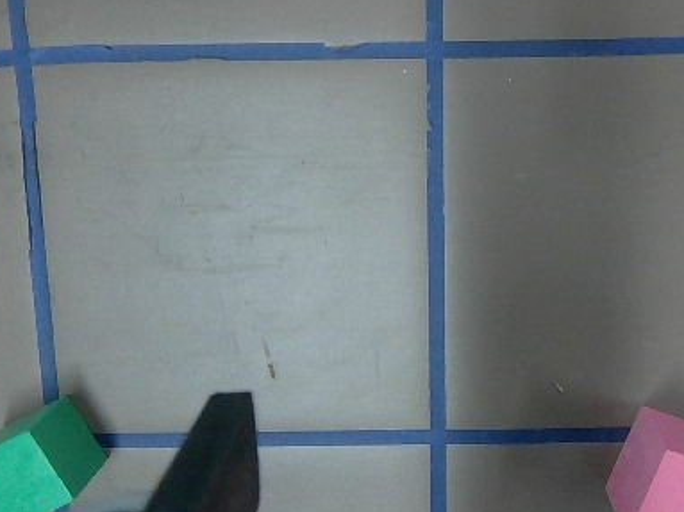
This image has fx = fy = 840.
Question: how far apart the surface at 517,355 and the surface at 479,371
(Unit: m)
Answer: About 0.025 m.

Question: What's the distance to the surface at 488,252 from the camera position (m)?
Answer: About 0.489 m.

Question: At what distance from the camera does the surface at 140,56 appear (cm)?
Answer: About 48.8 cm.

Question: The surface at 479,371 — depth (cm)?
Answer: About 50.7 cm.

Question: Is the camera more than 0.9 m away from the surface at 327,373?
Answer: No.

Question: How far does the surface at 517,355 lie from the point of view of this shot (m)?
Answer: About 0.502 m.

